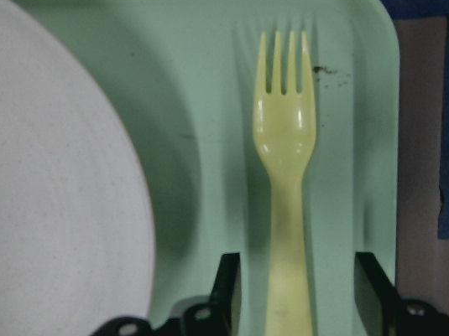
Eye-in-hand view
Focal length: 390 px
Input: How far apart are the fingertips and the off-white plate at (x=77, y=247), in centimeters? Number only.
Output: 9.1
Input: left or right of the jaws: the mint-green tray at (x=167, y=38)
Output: left
